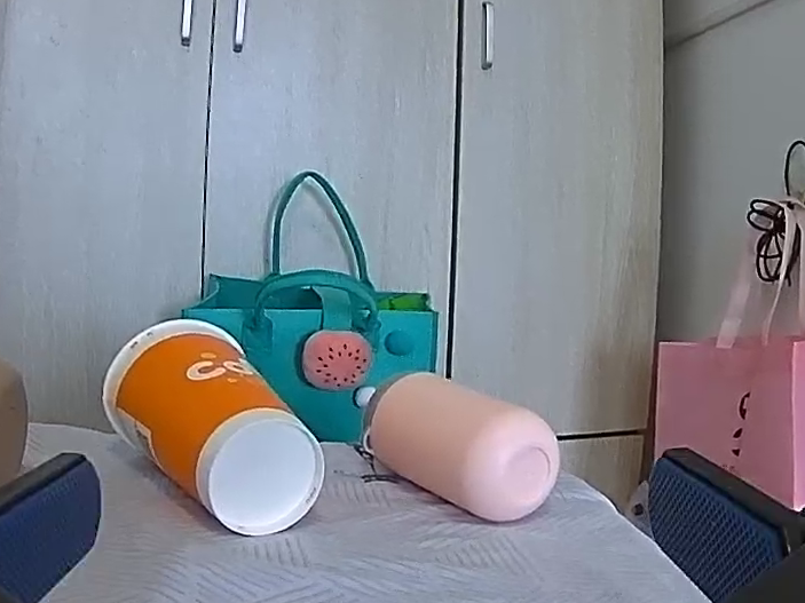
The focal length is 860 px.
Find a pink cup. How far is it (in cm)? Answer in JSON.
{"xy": [465, 443], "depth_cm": 41.0}
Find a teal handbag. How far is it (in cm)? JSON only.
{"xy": [310, 328], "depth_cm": 95.3}
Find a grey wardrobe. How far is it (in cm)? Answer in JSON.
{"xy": [316, 42], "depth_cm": 114.3}
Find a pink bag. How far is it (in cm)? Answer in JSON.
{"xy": [751, 420], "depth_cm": 91.9}
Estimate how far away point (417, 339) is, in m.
0.977
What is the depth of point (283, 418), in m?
0.382
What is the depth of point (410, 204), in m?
1.185
